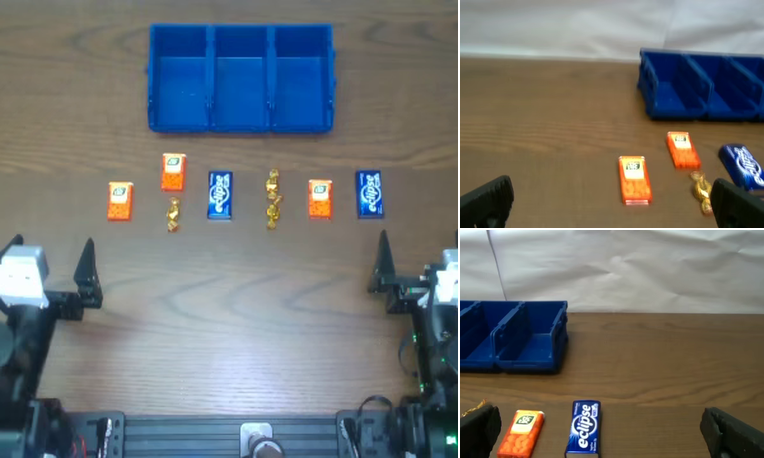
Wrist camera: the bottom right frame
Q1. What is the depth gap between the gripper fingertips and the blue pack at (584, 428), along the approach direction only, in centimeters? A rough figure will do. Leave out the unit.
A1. 10

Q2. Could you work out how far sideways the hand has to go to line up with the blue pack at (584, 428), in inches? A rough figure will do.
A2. left by 1

